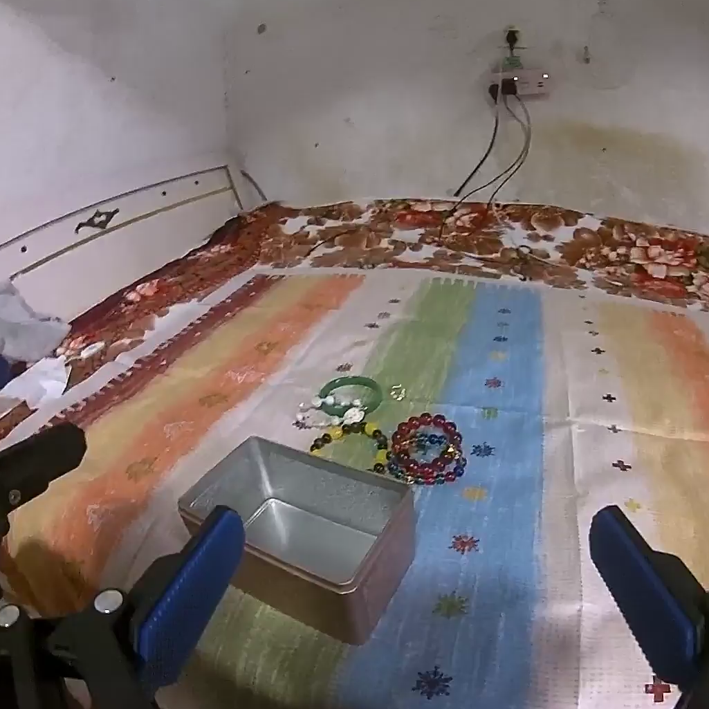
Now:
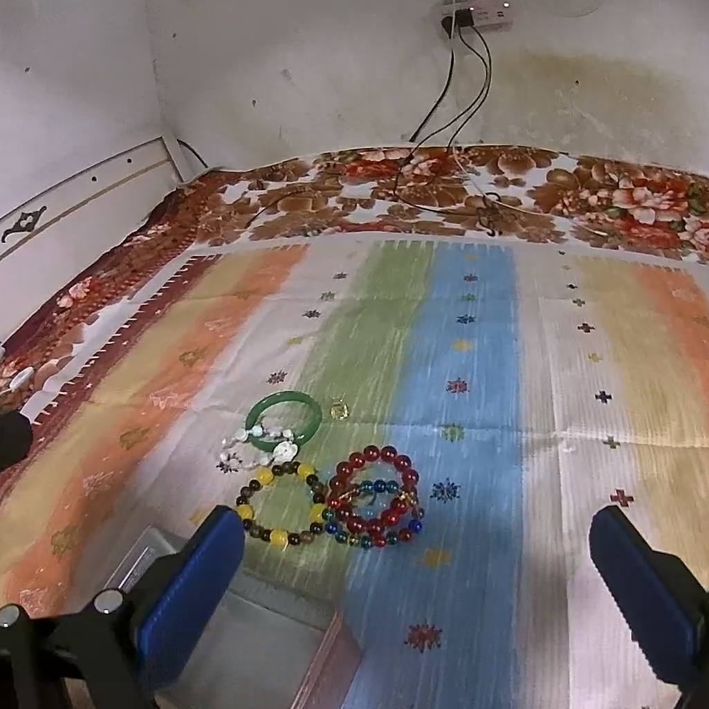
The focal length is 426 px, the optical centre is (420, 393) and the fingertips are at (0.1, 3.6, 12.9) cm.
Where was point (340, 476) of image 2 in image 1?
[400, 432]
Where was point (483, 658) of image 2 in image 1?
[513, 561]
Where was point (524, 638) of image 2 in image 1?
[545, 548]
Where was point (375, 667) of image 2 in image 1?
[424, 565]
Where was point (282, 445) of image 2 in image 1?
[352, 411]
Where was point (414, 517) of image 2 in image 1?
[458, 465]
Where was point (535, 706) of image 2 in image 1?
[556, 594]
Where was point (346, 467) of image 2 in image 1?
[405, 426]
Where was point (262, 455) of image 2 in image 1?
[333, 418]
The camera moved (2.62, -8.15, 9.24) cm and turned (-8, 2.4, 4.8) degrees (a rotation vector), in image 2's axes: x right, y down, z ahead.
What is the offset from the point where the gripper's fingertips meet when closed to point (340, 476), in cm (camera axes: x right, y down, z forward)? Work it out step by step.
Match in image 1: (400, 432)
Lens distortion: small
Without the rotation = (400, 432) rotated by (8, -2.4, -4.8) degrees = (383, 375)
Disparity in y = 375 − 476 = -101 px
Pixels from centre = 375 − 393 = -18 px
Depth = (focal length × move down − pixels from centre × move ahead) ÷ disparity = (426 × (-8.15) − (-18) × 9.24) ÷ (-101) = (-3471.9 − (-166.32)) ÷ (-101) = -3305.58 ÷ (-101) = 32.7 cm
Right of the camera ≈ -6.3 cm
Down from the camera ≈ 6.5 cm
Offset = (right, down, depth) − fingertips = (-6.3, 6.5, 32.7) − (0.1, 3.6, 12.9) = (-6.4, 2.9, 19.8) cm
Between the fingers? no
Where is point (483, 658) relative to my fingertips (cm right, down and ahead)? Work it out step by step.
Match in image 1: (513, 561)
Lens distortion: too large to triangulate
Depth by eye ≈ 21.6 cm
Right of the camera ≈ 3.8 cm
Down from the camera ≈ 15.7 cm
Offset = (right, down, depth) − fingertips = (3.8, 15.7, 21.6) − (0.1, 3.6, 12.9) = (3.7, 12.1, 8.7) cm
Between the fingers? no
